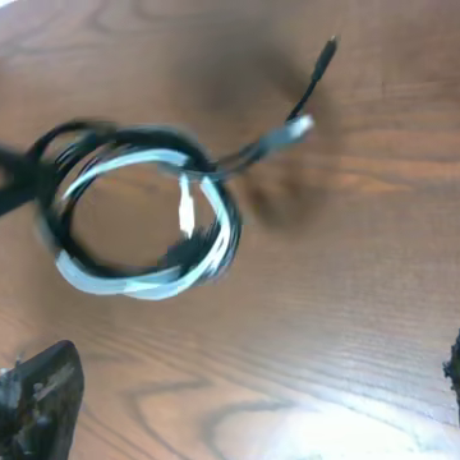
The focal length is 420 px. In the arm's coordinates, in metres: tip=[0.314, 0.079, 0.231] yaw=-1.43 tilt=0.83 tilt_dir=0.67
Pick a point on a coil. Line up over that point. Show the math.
Coil: pixel (142, 211)
Going straight down, the gripper lands at: (418, 351)
Error right in the image ≈ -0.276 m
Error up in the image ≈ 0.144 m
Image right, in the arm's axes = (cos(yaw), sin(yaw)) = (cos(-1.43), sin(-1.43)) = (0.140, -0.990)
Image up, in the arm's axes = (-sin(yaw), cos(yaw)) = (0.990, 0.140)
Move = error right · image right + error up · image up = -0.276 · (0.140, -0.990) + 0.144 · (0.990, 0.140) = (0.104, 0.293) m
New position = tip + move = (0.314, 0.079) + (0.104, 0.293) = (0.418, 0.372) m
Distance to move = √(0.104² + 0.293²) = 0.311 m
Already lined up (within 0.02 m)? 0.311 ≥ 0.02, so no
